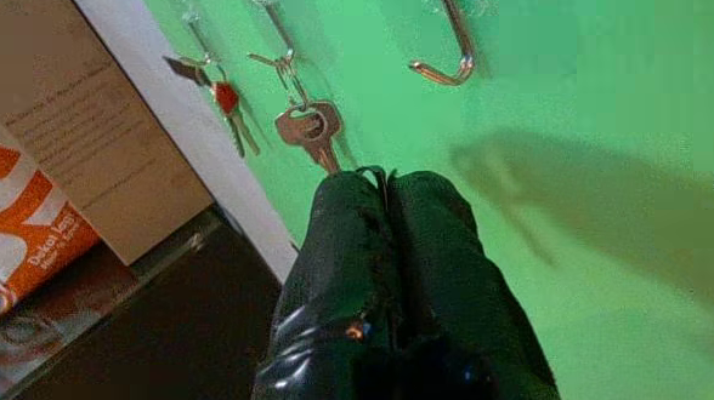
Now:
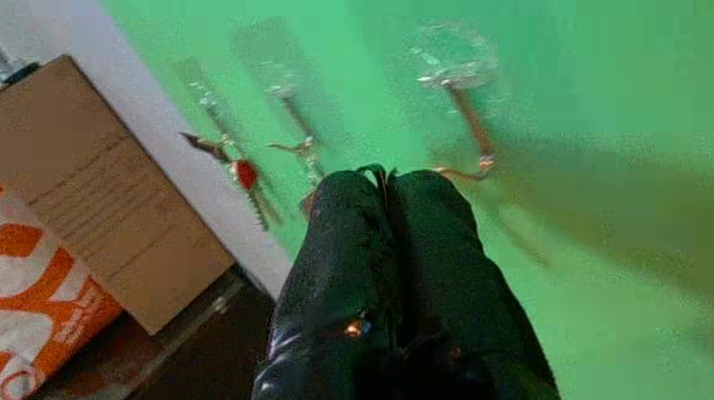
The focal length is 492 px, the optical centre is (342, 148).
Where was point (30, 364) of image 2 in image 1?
[4, 284]
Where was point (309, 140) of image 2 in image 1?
[290, 53]
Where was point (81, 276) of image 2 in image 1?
[58, 202]
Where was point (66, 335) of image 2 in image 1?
[40, 259]
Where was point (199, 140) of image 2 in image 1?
[181, 62]
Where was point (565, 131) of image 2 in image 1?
[551, 25]
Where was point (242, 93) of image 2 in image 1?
[224, 5]
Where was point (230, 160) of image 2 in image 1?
[210, 82]
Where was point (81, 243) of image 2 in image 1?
[59, 169]
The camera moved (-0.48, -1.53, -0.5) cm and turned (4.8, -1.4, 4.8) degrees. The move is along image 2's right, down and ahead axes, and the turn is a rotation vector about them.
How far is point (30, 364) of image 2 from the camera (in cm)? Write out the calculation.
Same point in image 1: (4, 284)
Lens distortion: small
With the camera's turn undone = (4, 284) rotated by (-4.8, 1.4, -4.8) degrees = (26, 355)
Parallax in y = 355 − 364 = -9 px, too small to triangulate
Estimated depth ≈ 77.1 cm
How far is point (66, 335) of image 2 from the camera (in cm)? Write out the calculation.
Same point in image 1: (40, 259)
Lens distortion: small
With the camera's turn undone = (40, 259) rotated by (-4.8, 1.4, -4.8) degrees = (61, 326)
Parallax in y = 326 − 335 = -9 px, too small to triangulate
Estimated depth ≈ 78.1 cm
